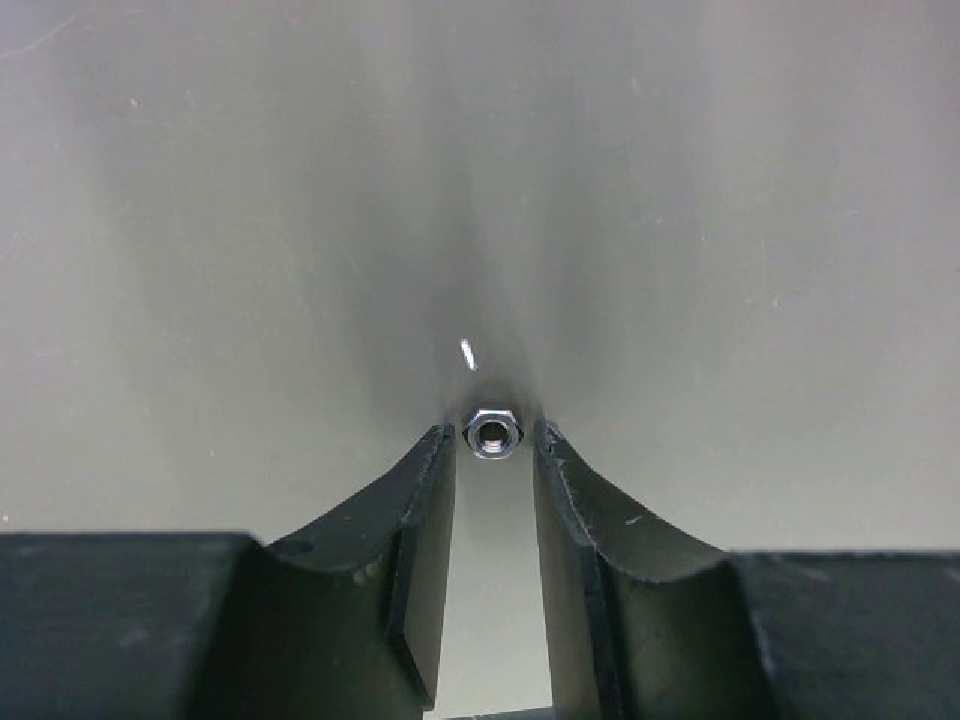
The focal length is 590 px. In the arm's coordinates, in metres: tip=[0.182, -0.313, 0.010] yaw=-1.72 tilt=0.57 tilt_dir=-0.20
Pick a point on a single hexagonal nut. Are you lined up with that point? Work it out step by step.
Single hexagonal nut: pixel (494, 432)
Where the gripper would land: (491, 436)
Offset right in the image ≈ 0.001 m
Offset up in the image ≈ 0.001 m
Image right, in the arm's axes = (cos(yaw), sin(yaw)) = (cos(-1.72), sin(-1.72)) = (-0.149, -0.989)
Image up, in the arm's axes = (-sin(yaw), cos(yaw)) = (0.989, -0.149)
Move = offset right · image right + offset up · image up = 0.001 · (-0.149, -0.989) + 0.001 · (0.989, -0.149) = (0.001, -0.001) m
Target = tip + move = (0.182, -0.313) + (0.001, -0.001) = (0.183, -0.314) m
Length of the move = √(0.001² + (-0.001)²) = 0.001 m
Lined up (within 0.02 m)? 0.001 < 0.02, so yes
